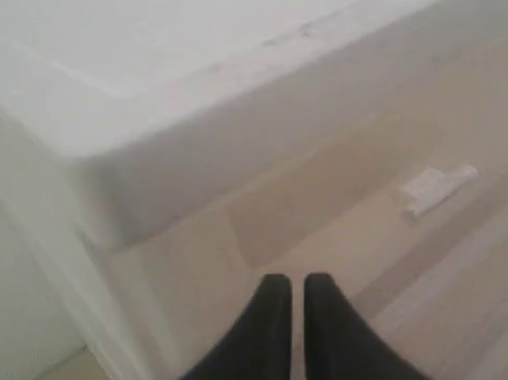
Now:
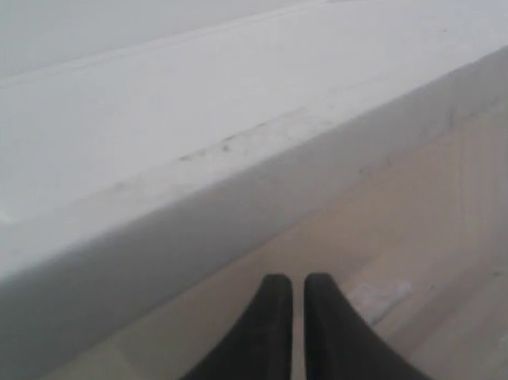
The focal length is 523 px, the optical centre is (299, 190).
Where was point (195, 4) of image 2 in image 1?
out of view
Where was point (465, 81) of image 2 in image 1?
out of view
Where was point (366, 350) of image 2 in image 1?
on the gripper
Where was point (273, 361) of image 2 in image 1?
on the gripper
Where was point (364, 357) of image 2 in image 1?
on the gripper
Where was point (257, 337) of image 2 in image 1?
on the gripper
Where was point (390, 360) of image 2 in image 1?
on the gripper
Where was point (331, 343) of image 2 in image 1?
on the gripper
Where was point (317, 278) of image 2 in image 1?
on the gripper
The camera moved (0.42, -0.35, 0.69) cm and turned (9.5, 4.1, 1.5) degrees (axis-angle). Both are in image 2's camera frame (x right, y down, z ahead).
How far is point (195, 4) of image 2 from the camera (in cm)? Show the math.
Same point in image 1: out of view, so can't triangulate
Depth by eye ≈ 36.6 cm
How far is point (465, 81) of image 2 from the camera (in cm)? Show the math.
Same point in image 1: out of view, so can't triangulate
Depth by eye ≈ 15.7 cm
